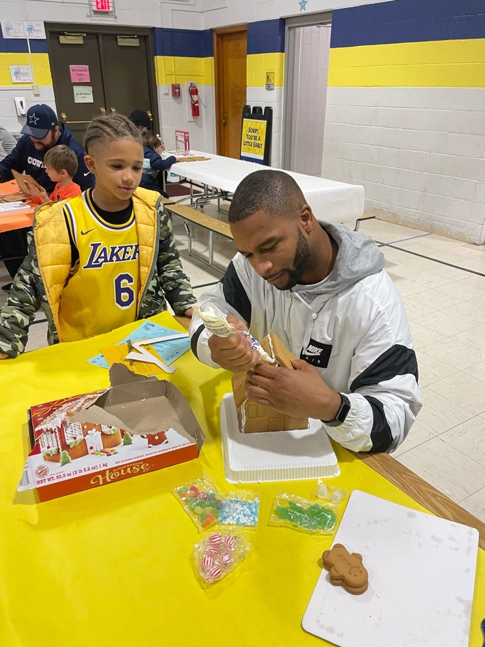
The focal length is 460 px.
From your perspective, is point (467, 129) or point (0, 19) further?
point (0, 19)

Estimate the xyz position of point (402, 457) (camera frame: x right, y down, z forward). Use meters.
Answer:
(0.74, 0.62, 2.12)

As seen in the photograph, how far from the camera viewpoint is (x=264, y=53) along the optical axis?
22.7 feet

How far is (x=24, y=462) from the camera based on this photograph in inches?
41.7

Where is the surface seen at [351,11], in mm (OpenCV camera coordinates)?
(1290, -3695, 5449)

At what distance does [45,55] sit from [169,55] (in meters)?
2.13

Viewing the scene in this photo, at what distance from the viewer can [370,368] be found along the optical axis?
44.4 inches

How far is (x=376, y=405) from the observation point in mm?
1056

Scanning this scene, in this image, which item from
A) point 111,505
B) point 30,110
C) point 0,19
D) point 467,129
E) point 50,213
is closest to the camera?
point 111,505

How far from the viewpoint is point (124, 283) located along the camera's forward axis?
5.92 feet

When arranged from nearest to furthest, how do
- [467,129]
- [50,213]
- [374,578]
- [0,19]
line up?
[374,578] → [50,213] → [467,129] → [0,19]

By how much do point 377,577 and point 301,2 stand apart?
23.3 ft

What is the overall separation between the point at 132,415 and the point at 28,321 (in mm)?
647

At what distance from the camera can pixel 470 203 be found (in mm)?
4906

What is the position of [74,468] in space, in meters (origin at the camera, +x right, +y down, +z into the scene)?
(-0.35, 0.30, 0.96)

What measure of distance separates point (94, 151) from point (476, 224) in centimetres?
448

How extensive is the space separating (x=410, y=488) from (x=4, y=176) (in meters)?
4.14

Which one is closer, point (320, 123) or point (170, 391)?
point (170, 391)

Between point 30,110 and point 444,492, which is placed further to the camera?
point 30,110

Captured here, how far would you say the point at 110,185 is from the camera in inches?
64.9

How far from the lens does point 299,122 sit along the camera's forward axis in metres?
7.28

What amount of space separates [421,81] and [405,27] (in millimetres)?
597

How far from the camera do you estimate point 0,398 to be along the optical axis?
1.28 metres
